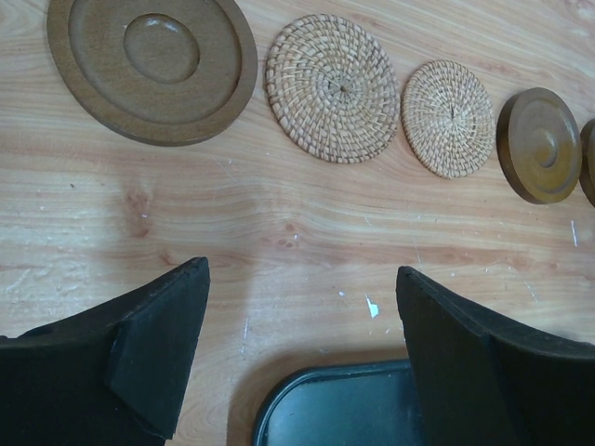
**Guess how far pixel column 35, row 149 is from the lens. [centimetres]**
18.2 centimetres

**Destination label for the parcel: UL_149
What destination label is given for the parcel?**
It is UL_149.

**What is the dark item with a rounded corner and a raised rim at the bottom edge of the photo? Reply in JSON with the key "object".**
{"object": "tray"}

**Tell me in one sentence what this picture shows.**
A row of round brown and woven pieces lies along a light wooden surface, with part of a dark tray and two black gripper fingers at the bottom.

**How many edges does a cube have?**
A cube has twelve edges.

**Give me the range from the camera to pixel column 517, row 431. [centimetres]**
6.7 centimetres

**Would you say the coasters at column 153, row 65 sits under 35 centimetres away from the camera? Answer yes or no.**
yes

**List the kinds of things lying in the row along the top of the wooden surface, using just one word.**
Coasters

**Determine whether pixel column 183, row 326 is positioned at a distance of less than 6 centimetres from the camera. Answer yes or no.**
no

